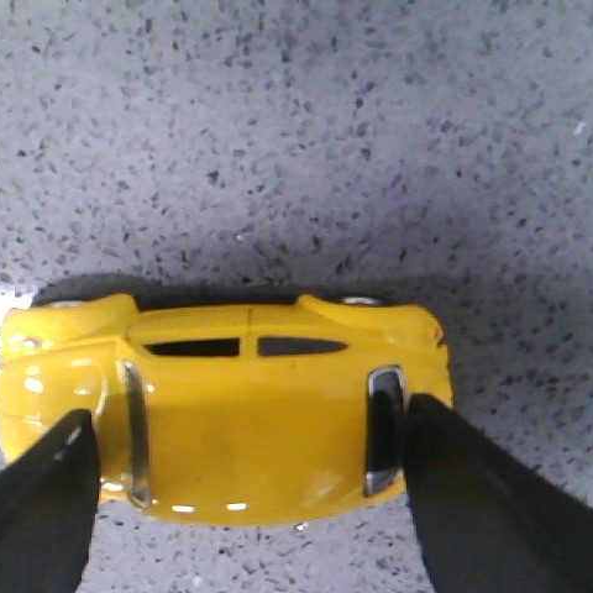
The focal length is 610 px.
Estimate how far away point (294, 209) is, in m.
0.147
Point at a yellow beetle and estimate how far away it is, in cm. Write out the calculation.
Pixel: (242, 414)
Edges: (222, 305), (222, 524)
Span in the image = 524 - 305 = 219 px
True span ≈ 4.4 cm
Depth = focal length * true span / span in the image = 610 * 4.4 / 219 = 12.3 cm
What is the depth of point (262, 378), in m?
0.117
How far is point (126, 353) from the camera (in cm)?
12.1
